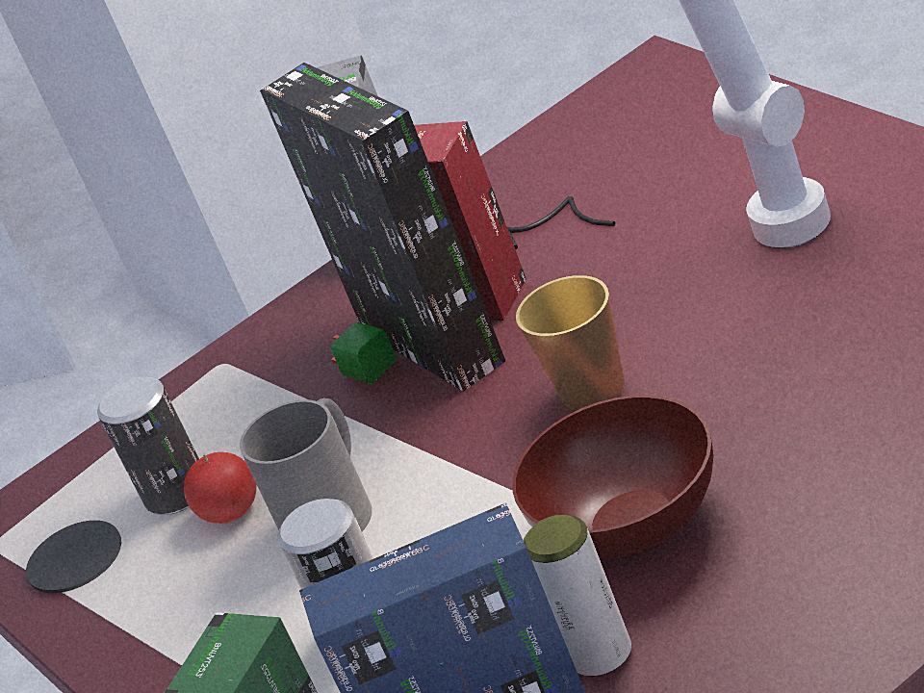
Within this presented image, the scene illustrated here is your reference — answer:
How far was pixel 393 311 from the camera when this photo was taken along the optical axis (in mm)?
2342

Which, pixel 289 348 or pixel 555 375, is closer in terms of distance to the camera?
pixel 555 375

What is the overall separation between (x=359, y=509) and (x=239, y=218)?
1.338 m

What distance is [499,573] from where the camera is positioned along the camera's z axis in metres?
1.758

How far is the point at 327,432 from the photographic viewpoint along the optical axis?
2135 millimetres

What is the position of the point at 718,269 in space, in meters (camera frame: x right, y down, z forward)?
(0.246, -0.074, 2.339)

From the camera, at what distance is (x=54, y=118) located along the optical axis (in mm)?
3730

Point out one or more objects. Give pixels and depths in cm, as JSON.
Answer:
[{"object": "can", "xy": [149, 442], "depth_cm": 224.9}, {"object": "coaster", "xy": [73, 556], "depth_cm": 229.1}]

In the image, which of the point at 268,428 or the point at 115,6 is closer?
the point at 268,428

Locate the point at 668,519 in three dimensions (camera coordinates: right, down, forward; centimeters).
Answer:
(16.8, 14.1, 198.3)

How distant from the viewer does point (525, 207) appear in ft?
8.327

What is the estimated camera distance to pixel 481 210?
2347mm

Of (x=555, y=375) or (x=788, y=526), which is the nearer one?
(x=788, y=526)

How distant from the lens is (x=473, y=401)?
2.294 m

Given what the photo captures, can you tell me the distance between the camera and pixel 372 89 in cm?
247.2

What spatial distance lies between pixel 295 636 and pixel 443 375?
344mm

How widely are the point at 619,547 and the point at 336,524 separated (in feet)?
0.764

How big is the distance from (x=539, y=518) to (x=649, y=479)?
108 millimetres
